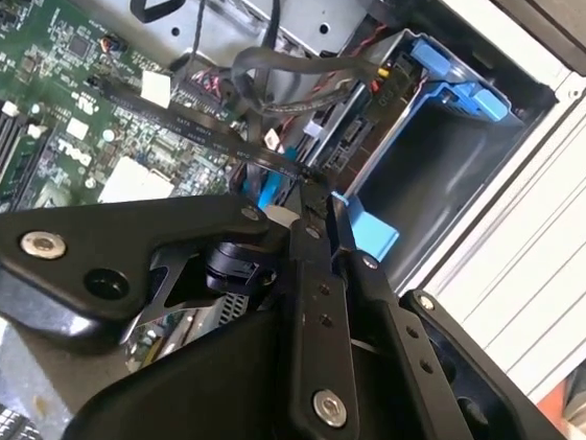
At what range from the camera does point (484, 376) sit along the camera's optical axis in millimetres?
94

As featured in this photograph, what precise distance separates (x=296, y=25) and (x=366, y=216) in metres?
0.109

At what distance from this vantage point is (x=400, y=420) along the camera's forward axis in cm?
7.3

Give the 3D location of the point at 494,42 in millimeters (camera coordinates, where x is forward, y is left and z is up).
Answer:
(156, -77, 68)

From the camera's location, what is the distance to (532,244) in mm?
365

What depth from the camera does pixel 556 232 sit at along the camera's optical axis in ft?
1.185

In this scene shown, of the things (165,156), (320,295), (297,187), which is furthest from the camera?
(165,156)

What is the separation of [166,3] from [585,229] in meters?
0.383

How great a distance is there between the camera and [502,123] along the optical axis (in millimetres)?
194

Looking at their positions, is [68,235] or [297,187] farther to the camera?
[297,187]

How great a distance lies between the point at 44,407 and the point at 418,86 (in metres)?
0.173

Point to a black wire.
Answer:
[201,130]

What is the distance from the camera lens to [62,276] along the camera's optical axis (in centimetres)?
6.5

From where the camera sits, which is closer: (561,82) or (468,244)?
(561,82)

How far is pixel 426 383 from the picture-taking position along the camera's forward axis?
7.7 cm

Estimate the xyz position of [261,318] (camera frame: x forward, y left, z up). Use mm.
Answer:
(86, 7, -21)

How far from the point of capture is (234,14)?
0.299 m

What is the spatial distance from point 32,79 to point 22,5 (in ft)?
0.156
